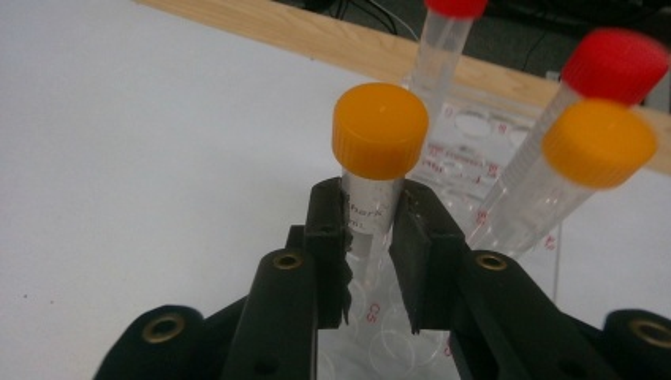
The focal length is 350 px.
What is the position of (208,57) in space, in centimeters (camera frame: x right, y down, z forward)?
(-10.8, -11.2, 29.2)

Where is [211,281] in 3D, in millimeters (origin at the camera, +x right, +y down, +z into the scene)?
(-65, 48, 182)

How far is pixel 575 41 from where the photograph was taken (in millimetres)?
1395

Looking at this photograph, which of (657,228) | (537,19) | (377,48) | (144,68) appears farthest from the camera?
(537,19)

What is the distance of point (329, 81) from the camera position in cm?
27.6

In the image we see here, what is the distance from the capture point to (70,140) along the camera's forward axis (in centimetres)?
23.8

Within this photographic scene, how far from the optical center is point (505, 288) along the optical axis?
0.062 metres

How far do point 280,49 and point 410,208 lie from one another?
0.258 metres

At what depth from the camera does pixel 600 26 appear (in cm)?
146.0

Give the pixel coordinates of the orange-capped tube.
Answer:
[369, 182]

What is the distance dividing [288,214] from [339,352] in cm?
8.2

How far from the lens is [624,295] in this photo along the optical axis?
0.597 ft

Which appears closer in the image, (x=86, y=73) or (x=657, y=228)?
(x=657, y=228)

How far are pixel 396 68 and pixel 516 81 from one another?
109 mm

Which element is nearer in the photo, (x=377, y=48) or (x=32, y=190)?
(x=32, y=190)

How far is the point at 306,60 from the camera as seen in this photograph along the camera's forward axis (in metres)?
0.291

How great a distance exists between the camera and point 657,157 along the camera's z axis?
0.260 m

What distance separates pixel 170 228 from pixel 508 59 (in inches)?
57.37
